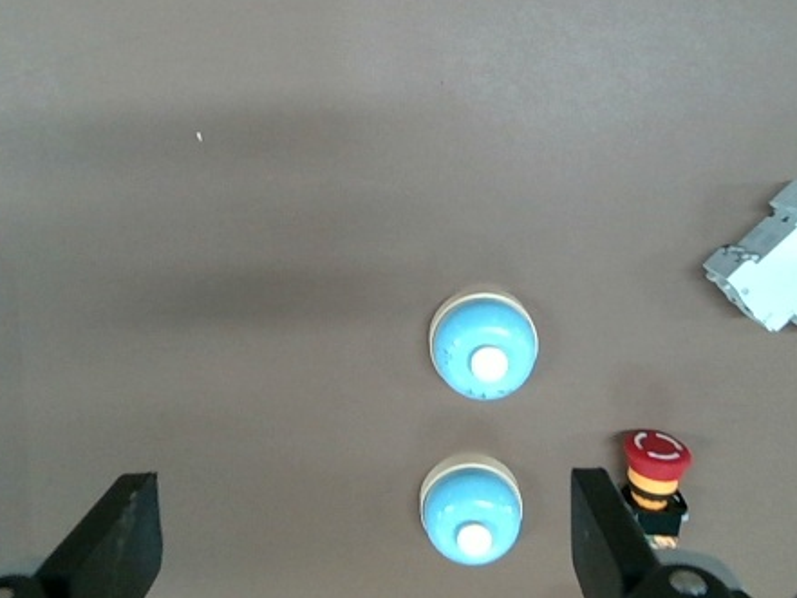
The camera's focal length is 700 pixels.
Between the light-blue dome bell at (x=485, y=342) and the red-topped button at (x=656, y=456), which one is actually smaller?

red-topped button

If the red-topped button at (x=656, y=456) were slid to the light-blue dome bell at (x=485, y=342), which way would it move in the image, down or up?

up

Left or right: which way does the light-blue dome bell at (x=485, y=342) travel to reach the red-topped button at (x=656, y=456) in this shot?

right

